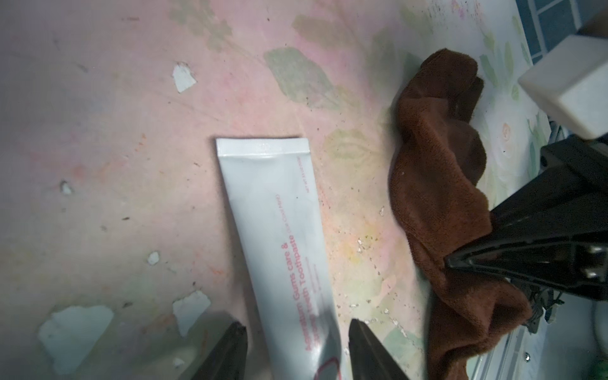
Prompt: At what distance from the camera does pixel column 149, row 17 appear?
a) 9 cm
b) 32 cm
c) 17 cm
Response: a

Prompt: Is it more than 3.4 cm from the camera to pixel column 130, row 283?
a) Yes
b) No
Response: a

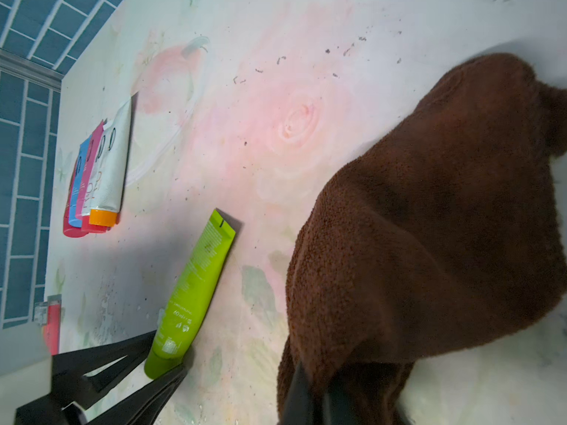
Prompt: At what distance from the camera does pixel column 68, row 106 appear?
a) 115 cm
b) 218 cm
c) 61 cm
Response: c

Prompt: Is it more than 90 cm from the camera to pixel column 135, row 145?
a) No
b) Yes
Response: a

